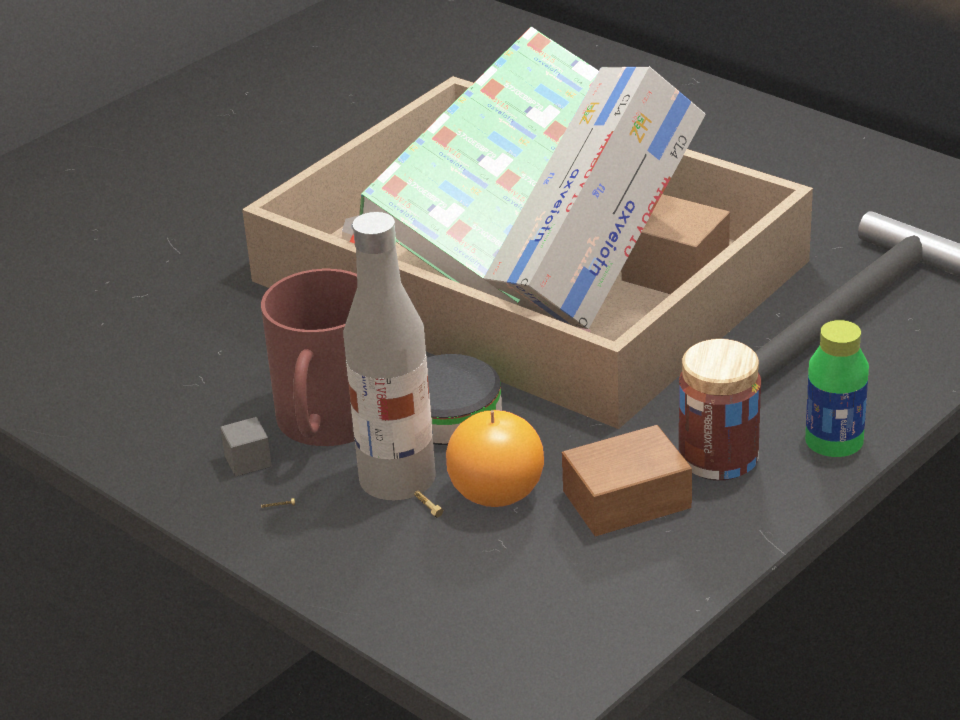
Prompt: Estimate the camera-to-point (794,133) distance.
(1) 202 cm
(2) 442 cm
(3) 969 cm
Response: (1)

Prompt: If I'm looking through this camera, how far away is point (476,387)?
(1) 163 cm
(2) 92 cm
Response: (1)

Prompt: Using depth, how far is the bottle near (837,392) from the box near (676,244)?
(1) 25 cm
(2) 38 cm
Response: (1)

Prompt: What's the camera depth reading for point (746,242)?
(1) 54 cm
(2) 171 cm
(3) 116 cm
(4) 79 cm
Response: (2)

